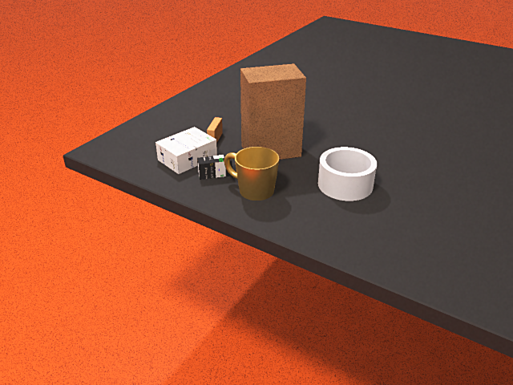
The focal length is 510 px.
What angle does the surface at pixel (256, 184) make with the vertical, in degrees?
~6 degrees
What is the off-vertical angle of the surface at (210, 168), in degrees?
~0 degrees
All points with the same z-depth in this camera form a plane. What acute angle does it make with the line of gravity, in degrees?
~35 degrees
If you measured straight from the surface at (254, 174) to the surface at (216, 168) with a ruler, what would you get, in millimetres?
~106 millimeters
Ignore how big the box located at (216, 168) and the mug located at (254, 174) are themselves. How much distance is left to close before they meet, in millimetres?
~7 millimeters
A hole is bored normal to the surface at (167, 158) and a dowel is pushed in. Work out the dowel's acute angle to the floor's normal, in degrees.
~90 degrees
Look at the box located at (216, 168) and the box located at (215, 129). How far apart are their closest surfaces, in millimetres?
~90 millimeters
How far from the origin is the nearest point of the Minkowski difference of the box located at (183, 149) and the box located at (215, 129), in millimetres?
~15 millimeters
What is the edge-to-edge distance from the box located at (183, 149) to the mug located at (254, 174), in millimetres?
~68 millimeters
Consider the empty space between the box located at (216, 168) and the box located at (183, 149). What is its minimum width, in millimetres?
~20 millimeters
